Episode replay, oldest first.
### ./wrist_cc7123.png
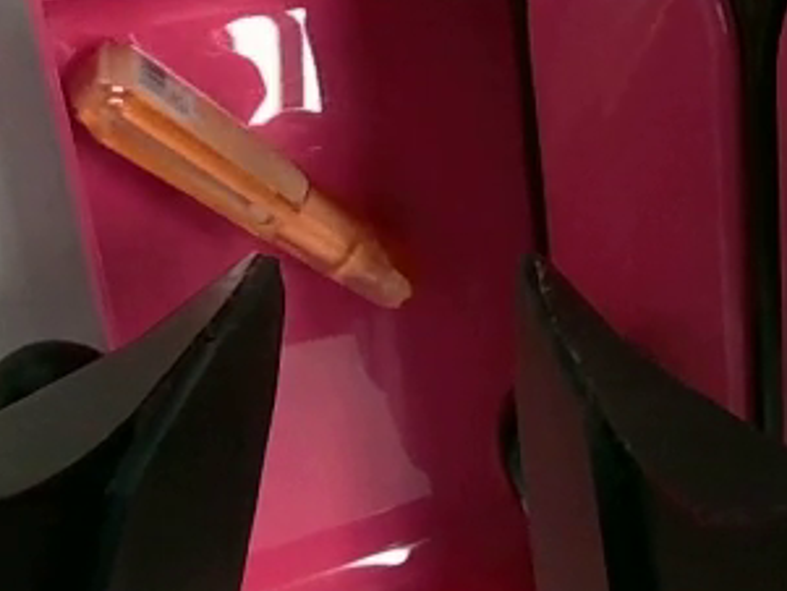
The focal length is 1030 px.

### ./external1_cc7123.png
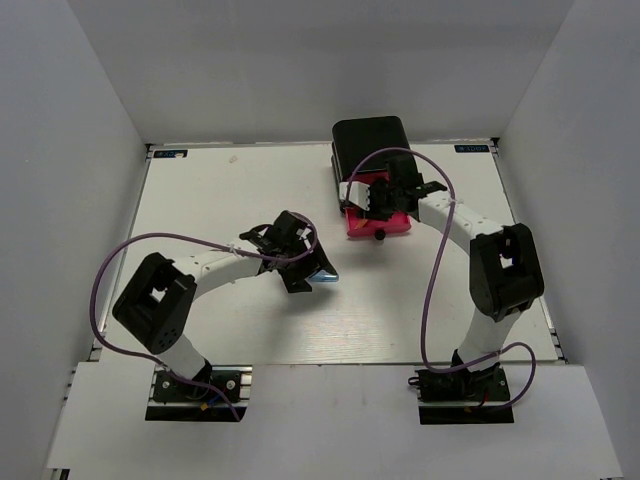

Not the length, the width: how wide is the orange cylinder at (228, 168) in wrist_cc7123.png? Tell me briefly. Somewhere near 1.7 cm.
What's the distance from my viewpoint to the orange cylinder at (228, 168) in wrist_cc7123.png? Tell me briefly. It's about 19.8 cm away.
